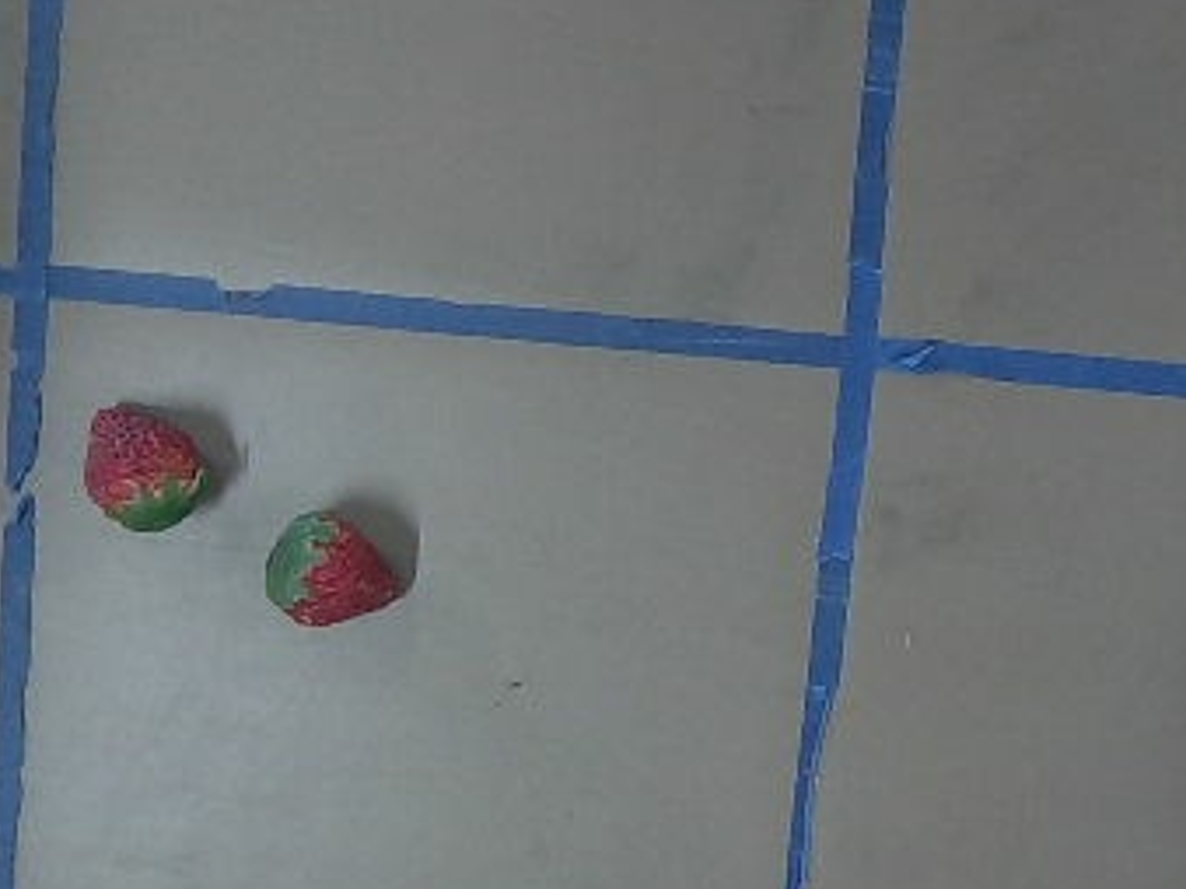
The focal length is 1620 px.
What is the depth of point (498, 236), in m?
0.479
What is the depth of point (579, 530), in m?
0.489
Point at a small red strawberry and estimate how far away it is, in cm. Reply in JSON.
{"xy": [145, 463], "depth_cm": 45.9}
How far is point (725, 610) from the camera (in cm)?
49.1
